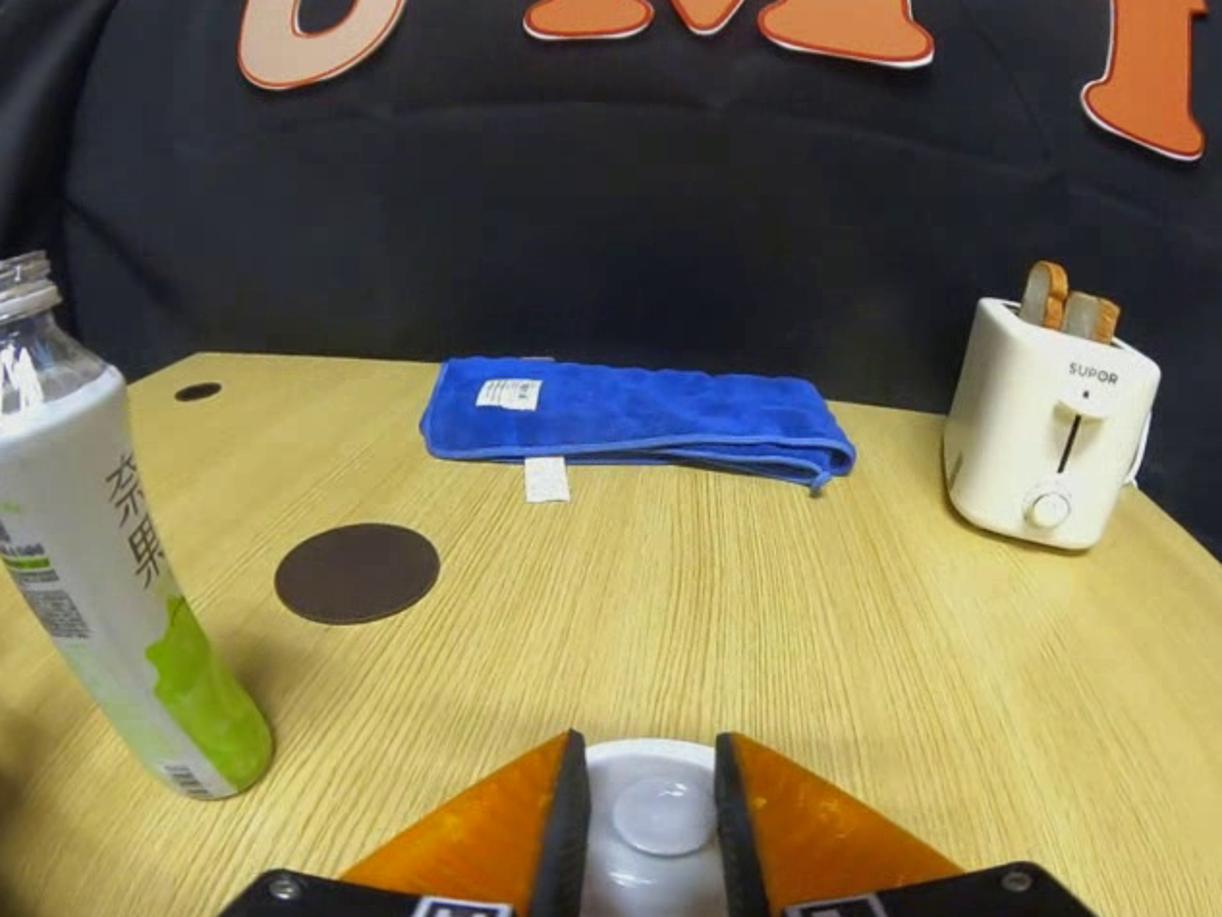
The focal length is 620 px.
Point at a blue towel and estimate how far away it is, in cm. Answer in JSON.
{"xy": [512, 412], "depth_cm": 51.2}
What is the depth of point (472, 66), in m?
0.478
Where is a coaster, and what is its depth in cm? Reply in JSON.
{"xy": [358, 570], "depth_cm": 32.2}
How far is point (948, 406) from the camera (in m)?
0.628
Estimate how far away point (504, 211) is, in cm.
56.9
